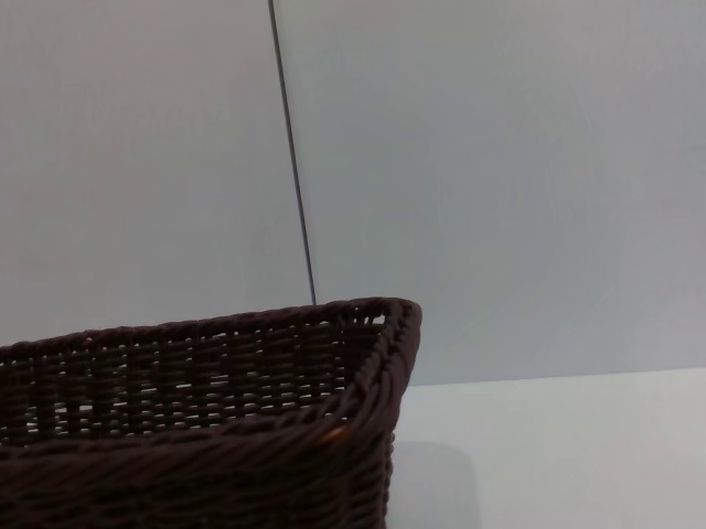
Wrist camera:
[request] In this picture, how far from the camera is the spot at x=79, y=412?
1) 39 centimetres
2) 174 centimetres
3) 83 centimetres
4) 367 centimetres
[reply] 1
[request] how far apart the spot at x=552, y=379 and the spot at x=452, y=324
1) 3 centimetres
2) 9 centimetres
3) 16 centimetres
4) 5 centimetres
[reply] 2
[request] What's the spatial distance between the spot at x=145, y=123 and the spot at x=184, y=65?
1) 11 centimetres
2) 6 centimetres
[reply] 2
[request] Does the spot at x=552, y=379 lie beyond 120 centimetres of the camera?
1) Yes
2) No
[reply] 2
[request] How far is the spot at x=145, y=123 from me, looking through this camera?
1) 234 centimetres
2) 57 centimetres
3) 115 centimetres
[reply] 2
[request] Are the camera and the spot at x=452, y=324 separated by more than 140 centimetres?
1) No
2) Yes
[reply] 1
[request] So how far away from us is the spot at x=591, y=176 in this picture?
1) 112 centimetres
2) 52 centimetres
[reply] 2
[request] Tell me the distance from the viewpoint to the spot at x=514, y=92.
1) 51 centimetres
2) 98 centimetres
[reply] 1
